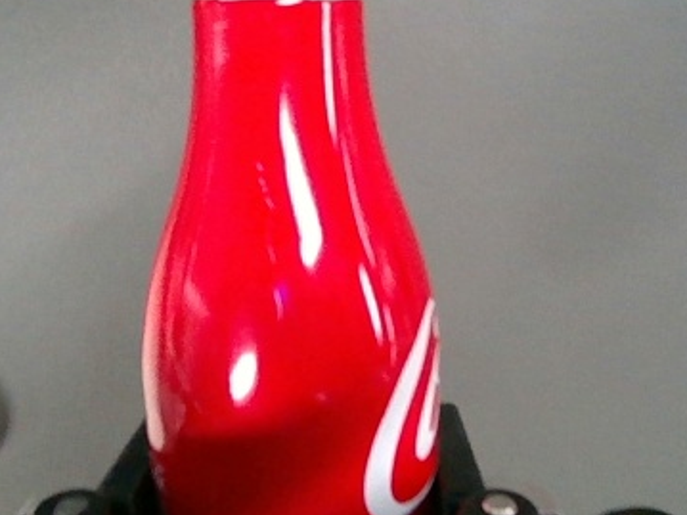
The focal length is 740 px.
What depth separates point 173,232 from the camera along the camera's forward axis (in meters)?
0.11

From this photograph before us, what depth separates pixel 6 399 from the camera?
16.84 inches

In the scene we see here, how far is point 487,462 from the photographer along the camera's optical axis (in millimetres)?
482

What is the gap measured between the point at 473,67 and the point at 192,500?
33.1 centimetres

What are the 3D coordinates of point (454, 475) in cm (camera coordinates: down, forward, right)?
(3.5, 12.2, 1.8)

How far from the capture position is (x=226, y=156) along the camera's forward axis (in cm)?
10.6

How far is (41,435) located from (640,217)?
0.38 metres

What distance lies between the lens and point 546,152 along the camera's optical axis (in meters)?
0.42

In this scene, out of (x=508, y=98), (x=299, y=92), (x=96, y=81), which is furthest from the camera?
(x=508, y=98)

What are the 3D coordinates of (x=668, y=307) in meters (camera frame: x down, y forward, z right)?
(0.031, 0.464, 0.203)

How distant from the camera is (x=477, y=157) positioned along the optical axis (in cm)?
41.8

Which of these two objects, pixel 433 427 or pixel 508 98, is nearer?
pixel 433 427

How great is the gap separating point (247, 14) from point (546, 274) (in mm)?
373

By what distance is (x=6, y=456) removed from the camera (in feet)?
1.44

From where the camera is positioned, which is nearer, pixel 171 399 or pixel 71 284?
pixel 171 399

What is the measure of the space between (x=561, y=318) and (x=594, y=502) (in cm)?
13.6

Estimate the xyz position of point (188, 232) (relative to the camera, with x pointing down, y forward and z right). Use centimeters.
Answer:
(-0.4, 11.1, -2.3)

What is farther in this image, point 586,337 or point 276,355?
point 586,337

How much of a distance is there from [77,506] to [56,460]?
36.5 cm

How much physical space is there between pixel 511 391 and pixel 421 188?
0.14 meters

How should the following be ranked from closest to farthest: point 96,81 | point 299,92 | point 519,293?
1. point 299,92
2. point 96,81
3. point 519,293

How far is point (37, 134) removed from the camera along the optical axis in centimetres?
38.3

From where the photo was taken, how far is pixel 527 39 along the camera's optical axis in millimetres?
399
